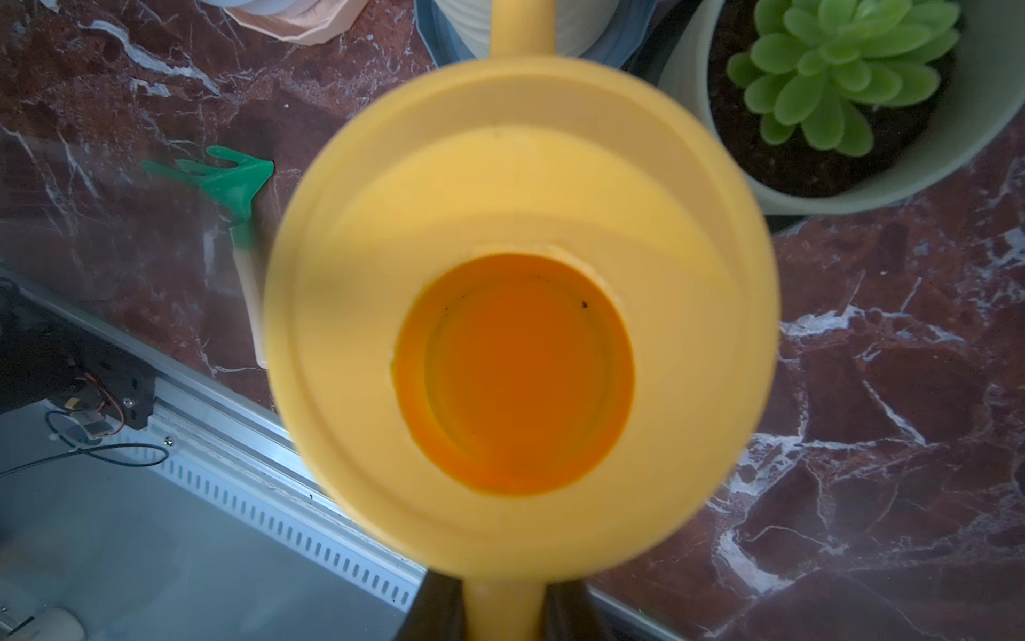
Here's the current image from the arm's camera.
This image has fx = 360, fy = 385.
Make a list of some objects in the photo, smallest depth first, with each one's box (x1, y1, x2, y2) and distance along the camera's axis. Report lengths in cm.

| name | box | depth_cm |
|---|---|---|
| green succulent plant | [727, 0, 960, 157] | 12.5 |
| blue plant saucer | [414, 0, 657, 68] | 19.4 |

